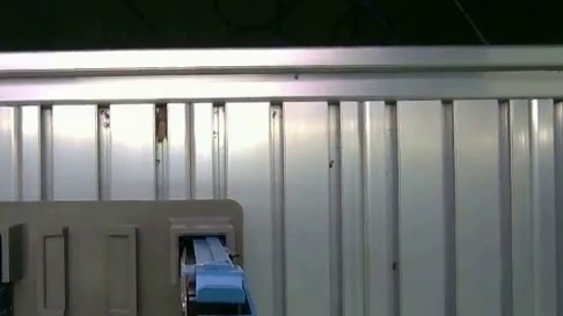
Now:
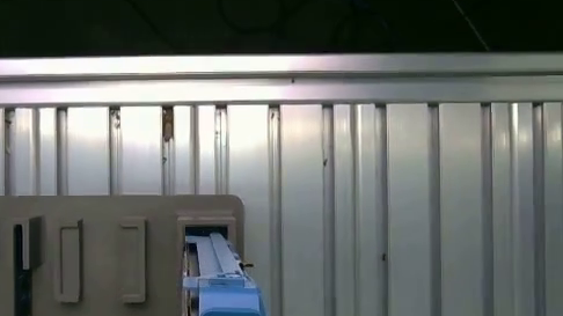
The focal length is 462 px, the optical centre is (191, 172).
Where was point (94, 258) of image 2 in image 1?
[81, 269]
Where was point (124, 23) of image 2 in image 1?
[118, 21]
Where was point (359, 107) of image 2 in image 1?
[368, 104]
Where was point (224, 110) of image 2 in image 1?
[222, 108]
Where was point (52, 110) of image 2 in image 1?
[36, 108]
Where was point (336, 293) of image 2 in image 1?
[343, 305]
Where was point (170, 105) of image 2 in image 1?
[164, 103]
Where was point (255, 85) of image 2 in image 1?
[255, 80]
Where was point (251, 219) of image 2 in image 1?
[251, 226]
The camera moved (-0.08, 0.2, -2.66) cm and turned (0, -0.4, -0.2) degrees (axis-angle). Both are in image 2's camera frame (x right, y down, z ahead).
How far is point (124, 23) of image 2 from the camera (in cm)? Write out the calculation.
In image 1: (118, 21)
Lens distortion: small
Corrected for the turn = (118, 21) rotated by (0, 0.4, 0.2) degrees = (122, 21)
Disparity in x = 122 − 124 = -2 px, too small to triangulate
Depth by eye ≈ 117.7 cm
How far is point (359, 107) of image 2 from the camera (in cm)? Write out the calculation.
In image 1: (368, 104)
Lens distortion: small
Corrected for the turn = (368, 104) rotated by (0, 0.4, 0.2) degrees = (372, 104)
Disparity in x = 372 − 359 = 13 px
Pixels from centre = 372 − 191 = 181 px
Depth = (focal length × move right − pixels from centre × move ahead) / disparity = (462 × (-0.08) − 181 × (-2.66)) / 13 = (-36.96 − (-481.46)) / 13 = 444.5 / 13 = 34.2 cm
